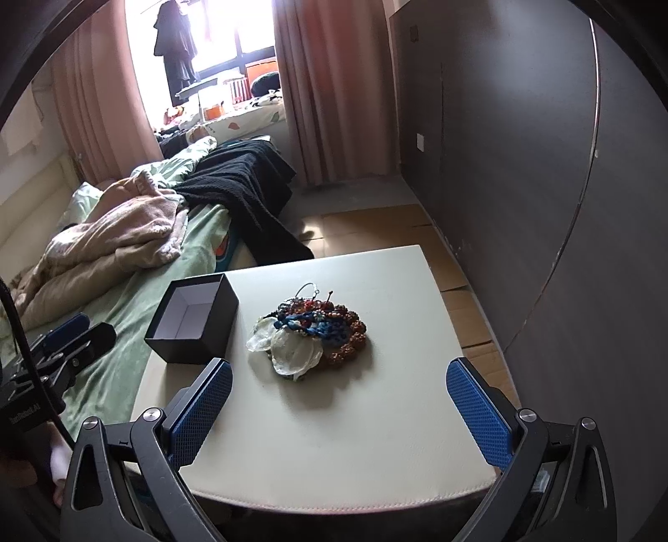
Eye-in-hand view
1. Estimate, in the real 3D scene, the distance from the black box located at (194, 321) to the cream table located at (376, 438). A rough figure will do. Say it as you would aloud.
thirty centimetres
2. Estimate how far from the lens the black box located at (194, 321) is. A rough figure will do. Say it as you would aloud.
thirty-five centimetres
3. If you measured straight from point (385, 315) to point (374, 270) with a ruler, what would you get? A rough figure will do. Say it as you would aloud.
eight centimetres
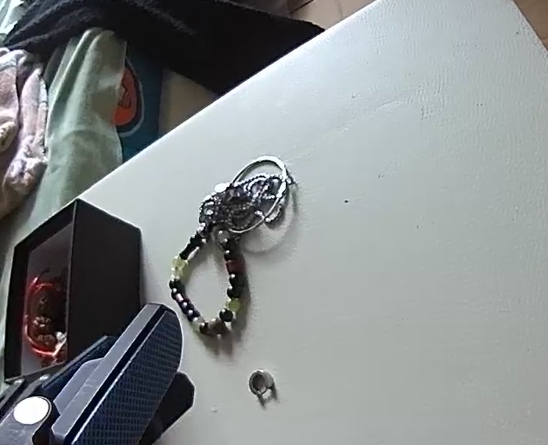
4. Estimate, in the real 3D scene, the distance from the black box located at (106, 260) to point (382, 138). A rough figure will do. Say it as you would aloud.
nineteen centimetres
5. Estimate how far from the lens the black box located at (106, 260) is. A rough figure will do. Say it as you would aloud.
thirty-one centimetres
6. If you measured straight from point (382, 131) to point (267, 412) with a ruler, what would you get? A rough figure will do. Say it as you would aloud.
fifteen centimetres
